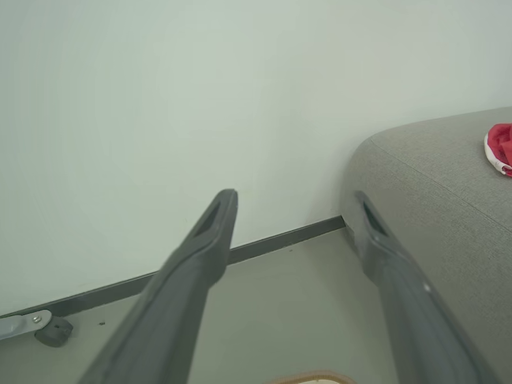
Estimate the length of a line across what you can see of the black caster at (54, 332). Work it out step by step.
Actual span ~ 6.4 cm
Opposite edges: (44, 344), (67, 320)
Apparent span = sqrt((67 - 44)**2 + (344 - 320)**2) = 33 px
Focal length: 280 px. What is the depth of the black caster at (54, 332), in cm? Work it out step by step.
Distance = focal length * actual span / apparent span = 280 * 6.4 / 33 = 54.3 cm
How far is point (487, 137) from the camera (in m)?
0.495
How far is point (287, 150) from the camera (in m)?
0.644
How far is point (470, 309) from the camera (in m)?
0.417
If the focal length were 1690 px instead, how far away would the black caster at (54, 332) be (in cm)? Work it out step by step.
Distance = focal length * actual span / apparent span = 1690 * 6.4 / 33 = 327.8 cm
